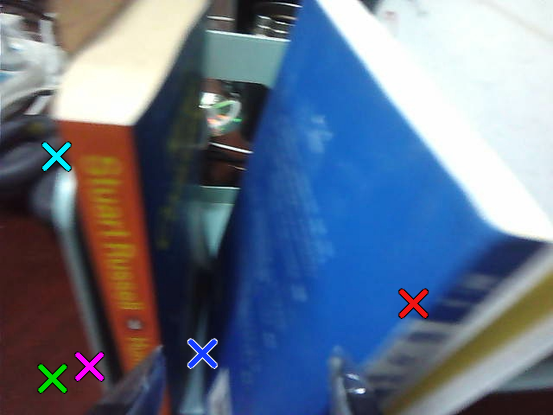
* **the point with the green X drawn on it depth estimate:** 26cm.
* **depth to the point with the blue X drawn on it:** 28cm.
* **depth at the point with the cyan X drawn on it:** 37cm.
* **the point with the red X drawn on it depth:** 8cm.
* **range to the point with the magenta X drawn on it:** 27cm.
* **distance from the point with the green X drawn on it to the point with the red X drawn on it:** 27cm.
